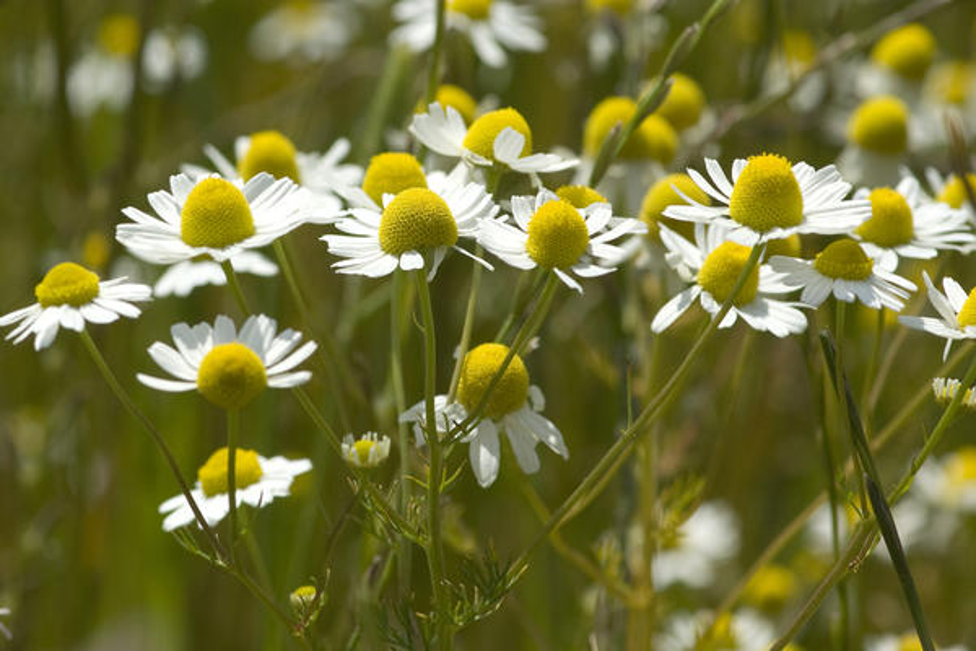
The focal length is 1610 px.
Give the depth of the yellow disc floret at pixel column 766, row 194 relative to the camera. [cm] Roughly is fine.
18 cm.
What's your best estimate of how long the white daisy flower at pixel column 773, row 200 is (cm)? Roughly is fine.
Approximately 2 cm.
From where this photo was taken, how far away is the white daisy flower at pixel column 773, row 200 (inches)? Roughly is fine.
Somewhere near 7 in.
